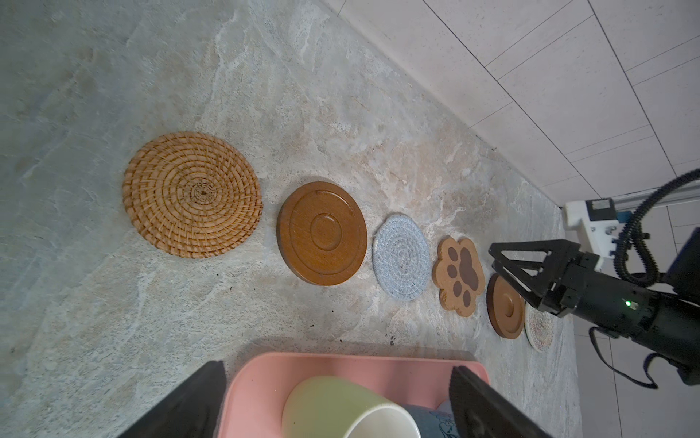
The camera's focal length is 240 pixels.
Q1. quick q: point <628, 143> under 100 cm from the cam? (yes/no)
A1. Yes

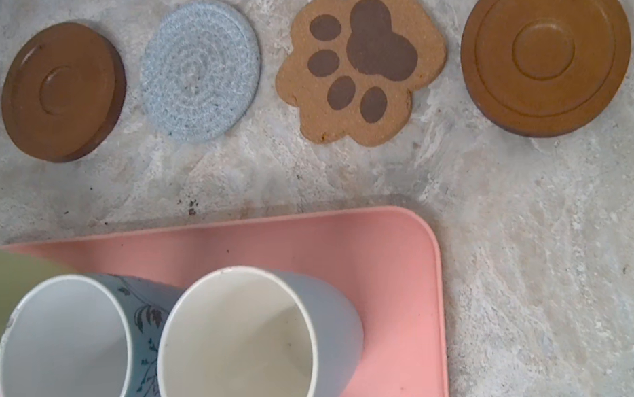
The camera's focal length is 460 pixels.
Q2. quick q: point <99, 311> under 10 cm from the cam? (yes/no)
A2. No

